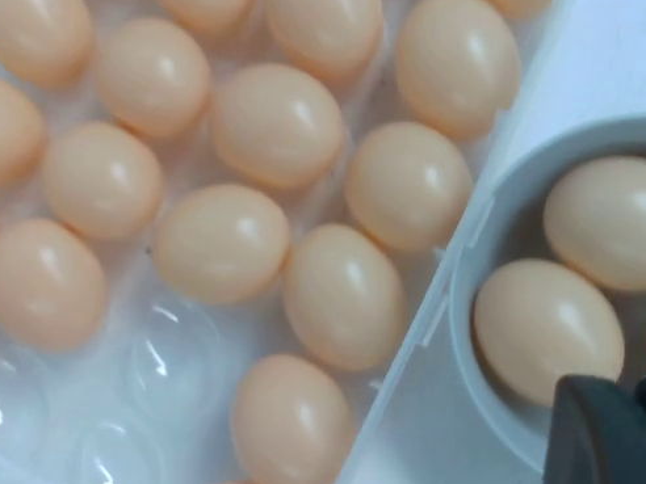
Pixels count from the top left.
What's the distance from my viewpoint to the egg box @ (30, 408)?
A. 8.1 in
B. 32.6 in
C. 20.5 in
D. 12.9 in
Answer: D
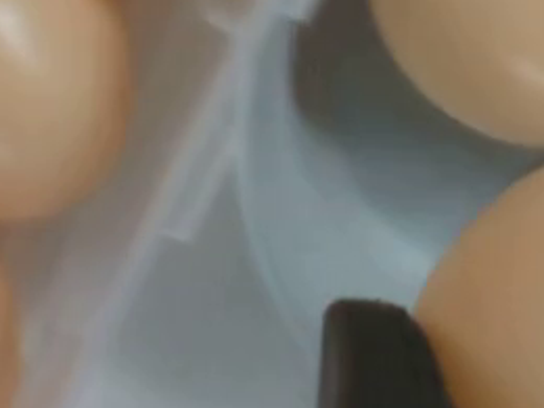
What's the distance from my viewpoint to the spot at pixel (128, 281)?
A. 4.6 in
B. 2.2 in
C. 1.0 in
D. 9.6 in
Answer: D
